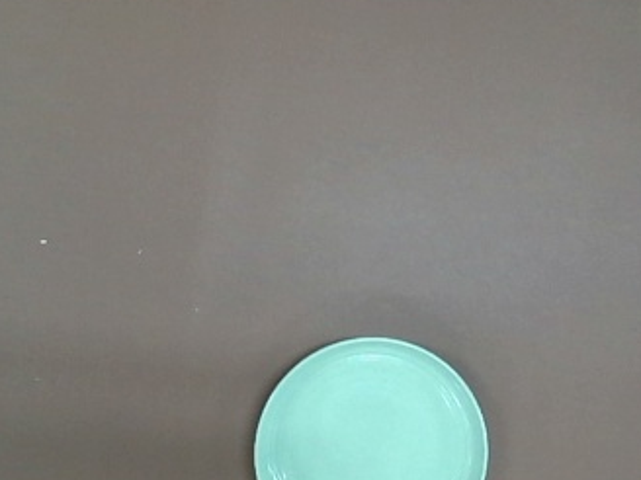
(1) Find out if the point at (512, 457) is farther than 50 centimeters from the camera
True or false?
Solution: true
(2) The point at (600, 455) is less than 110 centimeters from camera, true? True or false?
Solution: true
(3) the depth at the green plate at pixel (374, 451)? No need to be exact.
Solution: 65 centimeters
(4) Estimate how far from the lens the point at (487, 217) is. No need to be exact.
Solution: 66 centimeters
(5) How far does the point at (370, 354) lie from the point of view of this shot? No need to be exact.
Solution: 65 centimeters
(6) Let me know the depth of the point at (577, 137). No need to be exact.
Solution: 67 centimeters
